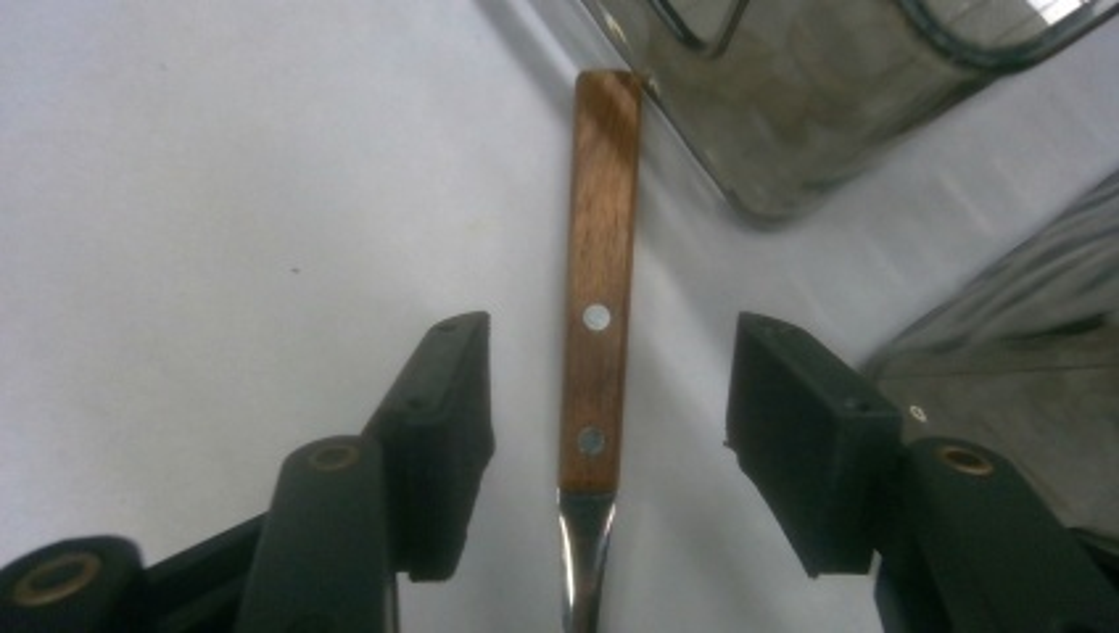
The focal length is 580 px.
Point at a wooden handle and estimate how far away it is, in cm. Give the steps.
Location: (597, 265)
Edges: (590, 492), (609, 73)
Size in pixels = sqrt((609 - 590)^2 + (492 - 73)^2) = 419 px
Physical size ≈ 9.9 cm
Distance = focal length * physical size / size in pixels = 580 * 9.9 / 419 = 13.7 cm
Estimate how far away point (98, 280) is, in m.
0.14
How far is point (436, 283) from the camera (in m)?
0.14
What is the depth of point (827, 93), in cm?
8.8
